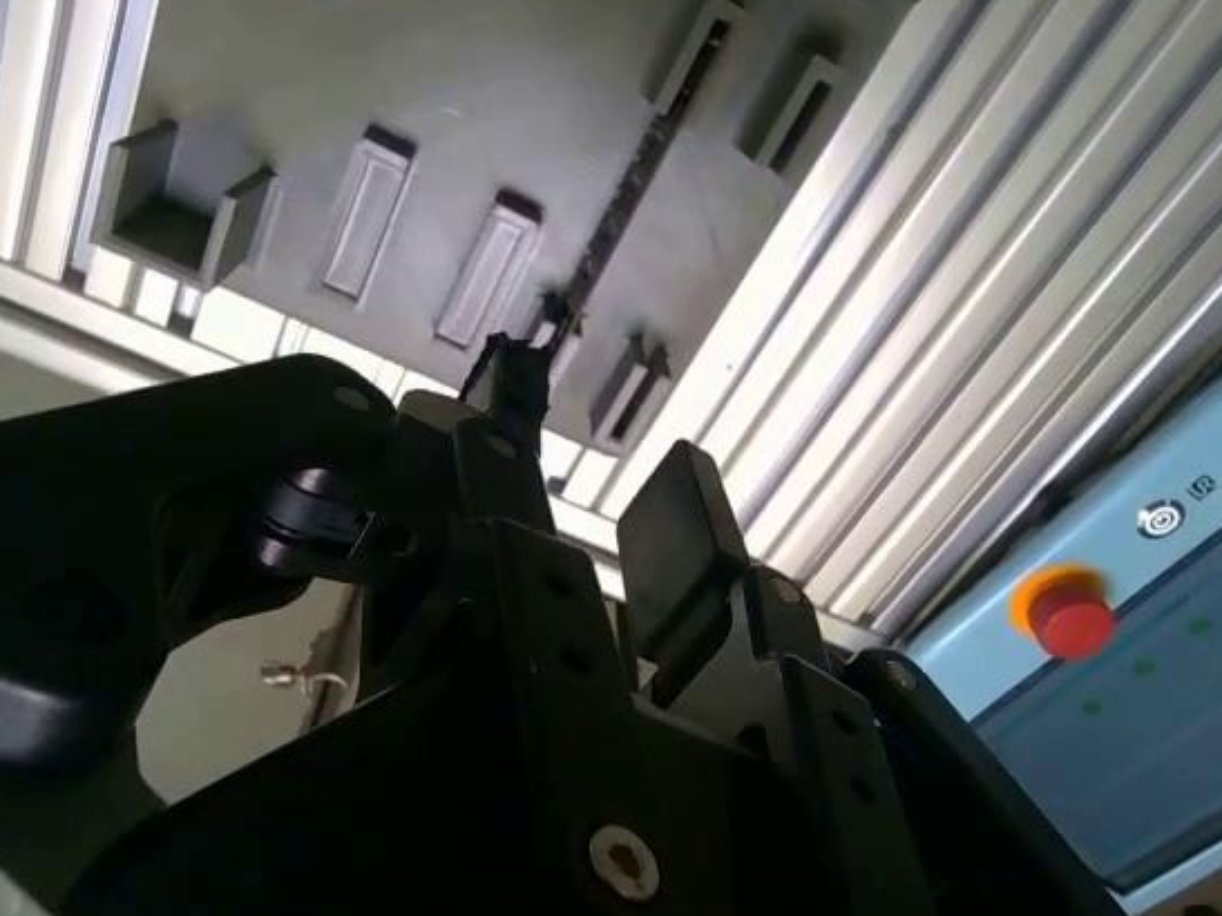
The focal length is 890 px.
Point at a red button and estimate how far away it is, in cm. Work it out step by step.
Position in the image: (1073, 622)
Endpoints: (1055, 585), (1090, 655)
Size in the image = √((1090 − 1055)² + (655 − 585)²) = 78 px
Actual size ≈ 3.1 cm
Depth = focal length × actual size ÷ size in the image = 890 × 3.1 ÷ 78 = 35.4 cm
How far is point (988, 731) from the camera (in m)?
0.395
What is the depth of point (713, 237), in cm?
30.7
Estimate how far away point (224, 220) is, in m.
0.268
